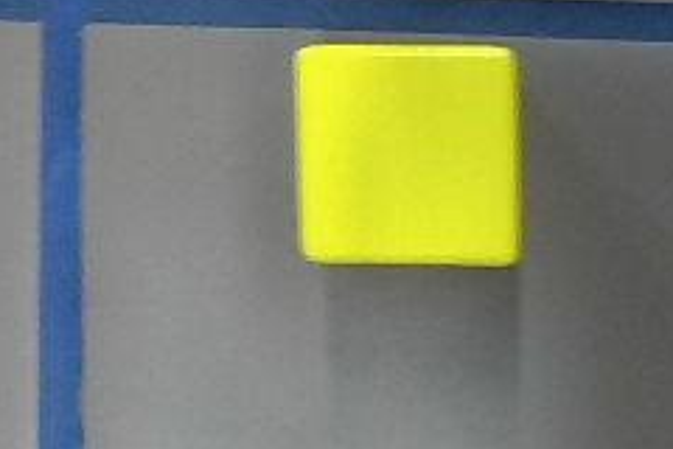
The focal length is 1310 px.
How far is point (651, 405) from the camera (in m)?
0.352
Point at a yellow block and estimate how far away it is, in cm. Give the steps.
Location: (405, 124)
Edges: (298, 154), (517, 154)
Size in the image = 517 - 298 = 219 px
Physical size ~ 4.9 cm
Depth = focal length * physical size / size in the image = 1310 * 4.9 / 219 = 29.3 cm
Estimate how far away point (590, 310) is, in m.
0.351
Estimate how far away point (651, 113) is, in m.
0.347
